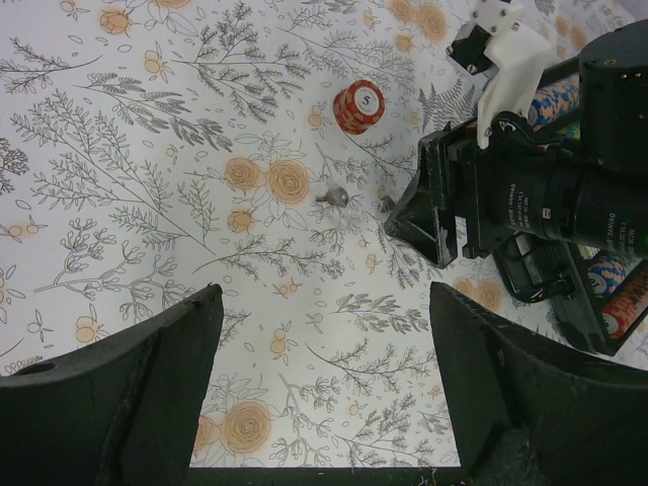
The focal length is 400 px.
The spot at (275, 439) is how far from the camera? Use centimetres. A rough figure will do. 32 centimeters
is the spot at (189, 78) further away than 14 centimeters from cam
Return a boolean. true
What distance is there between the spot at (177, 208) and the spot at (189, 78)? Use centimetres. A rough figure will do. 11 centimeters
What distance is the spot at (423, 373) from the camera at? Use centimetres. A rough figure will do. 39 centimeters
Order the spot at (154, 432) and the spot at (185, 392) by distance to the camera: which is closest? the spot at (154, 432)
